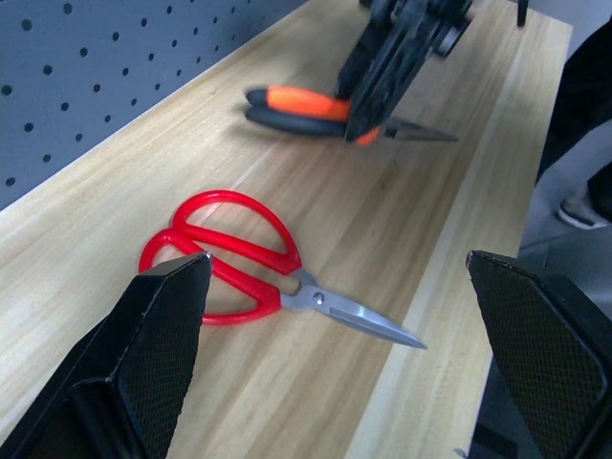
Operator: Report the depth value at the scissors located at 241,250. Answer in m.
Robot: Approx. 0.229m
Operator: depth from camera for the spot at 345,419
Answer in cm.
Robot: Approx. 19.0cm
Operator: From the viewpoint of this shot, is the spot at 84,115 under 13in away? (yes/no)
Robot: Yes
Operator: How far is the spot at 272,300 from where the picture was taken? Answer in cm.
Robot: Approx. 21.5cm
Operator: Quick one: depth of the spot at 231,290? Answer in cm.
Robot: Approx. 22.1cm
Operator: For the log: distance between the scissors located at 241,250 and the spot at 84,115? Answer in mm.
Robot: Approx. 145mm
